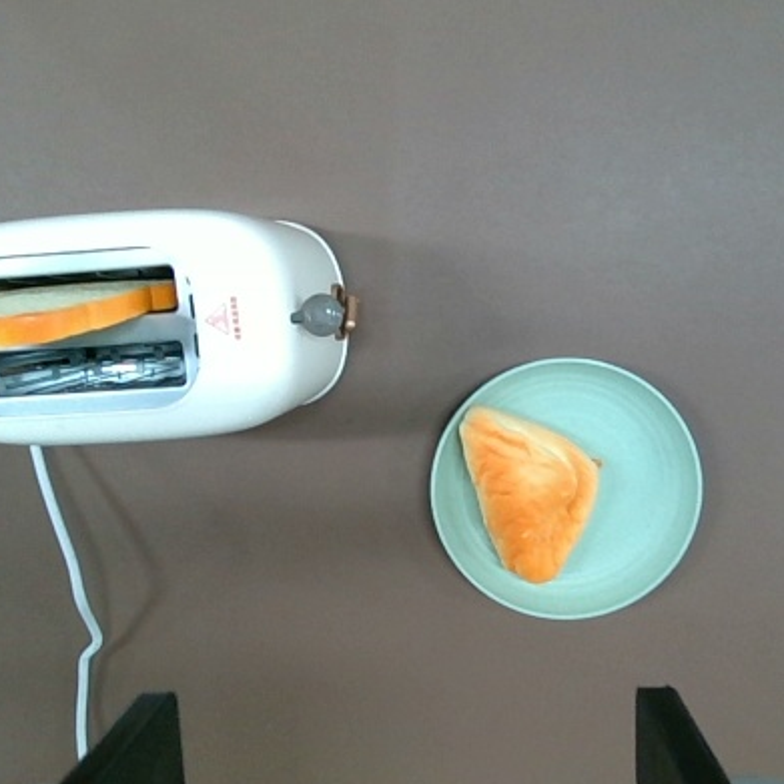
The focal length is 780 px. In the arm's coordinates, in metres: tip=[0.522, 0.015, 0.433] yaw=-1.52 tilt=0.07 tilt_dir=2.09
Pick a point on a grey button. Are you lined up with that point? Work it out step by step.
Grey button: at (323, 311)
Going straight down, the gripper lands at: (491, 396)
Offset right in the picture ≈ -0.090 m
Offset up in the picture ≈ 0.068 m
Picture right, in the arm's axes = (cos(yaw), sin(yaw)) = (cos(-1.52), sin(-1.52)) = (0.051, -0.999)
Picture up, in the arm's axes = (-sin(yaw), cos(yaw)) = (0.999, 0.051)
Move = offset right · picture right + offset up · picture up = -0.090 · (0.051, -0.999) + 0.068 · (0.999, 0.051) = (0.063, 0.093) m
Target = tip + move = (0.522, 0.015) + (0.063, 0.093) = (0.585, 0.108) m
Distance to move = √(0.063² + 0.093²) = 0.112 m
Lined up (within 0.02 m)? 0.112 ≥ 0.02, so no
